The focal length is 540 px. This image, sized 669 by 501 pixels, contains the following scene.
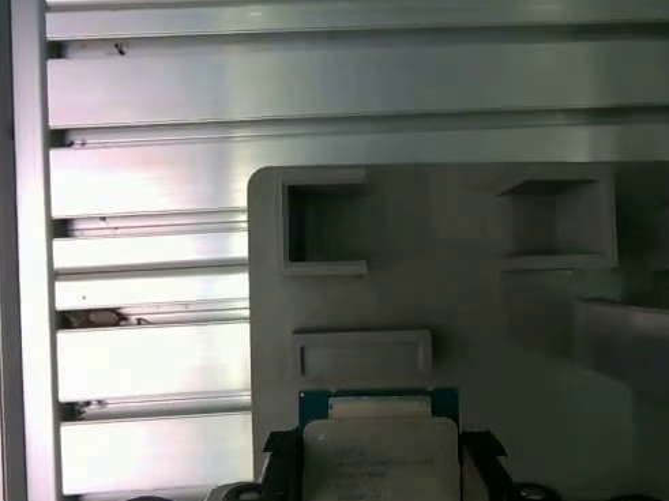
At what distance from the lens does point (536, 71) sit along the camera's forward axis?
242 mm

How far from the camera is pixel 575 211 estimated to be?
21.6 cm

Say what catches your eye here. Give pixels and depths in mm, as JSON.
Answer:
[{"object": "grey fixture plate", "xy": [526, 321], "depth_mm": 233}, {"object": "cpu", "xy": [376, 490], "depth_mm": 141}]

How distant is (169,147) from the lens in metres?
0.238

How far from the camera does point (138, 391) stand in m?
0.236

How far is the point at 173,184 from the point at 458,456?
16.4cm

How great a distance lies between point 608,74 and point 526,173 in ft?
0.286

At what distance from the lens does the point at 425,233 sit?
23.3 centimetres

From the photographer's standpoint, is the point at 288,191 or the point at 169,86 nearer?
the point at 288,191

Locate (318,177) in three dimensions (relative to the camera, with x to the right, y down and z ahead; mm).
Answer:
(-6, -26, 196)

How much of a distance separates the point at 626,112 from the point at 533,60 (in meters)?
0.050

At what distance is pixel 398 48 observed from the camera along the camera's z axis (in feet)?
0.794

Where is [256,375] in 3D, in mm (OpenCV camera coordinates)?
(-33, 53, 230)

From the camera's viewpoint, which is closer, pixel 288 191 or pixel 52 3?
pixel 288 191

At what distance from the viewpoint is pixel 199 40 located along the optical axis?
24.1 centimetres

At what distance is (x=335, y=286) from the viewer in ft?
0.760

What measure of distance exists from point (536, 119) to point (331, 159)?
9.6 cm
